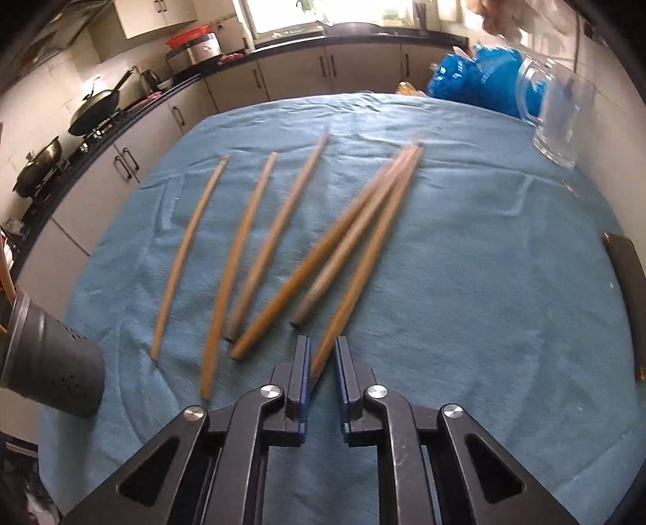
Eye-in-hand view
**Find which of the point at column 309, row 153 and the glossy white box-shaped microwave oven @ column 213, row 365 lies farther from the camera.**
Glossy white box-shaped microwave oven not visible.

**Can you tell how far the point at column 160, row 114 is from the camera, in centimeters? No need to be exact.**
~79 centimetres.

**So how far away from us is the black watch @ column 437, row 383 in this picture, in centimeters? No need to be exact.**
No black watch visible.

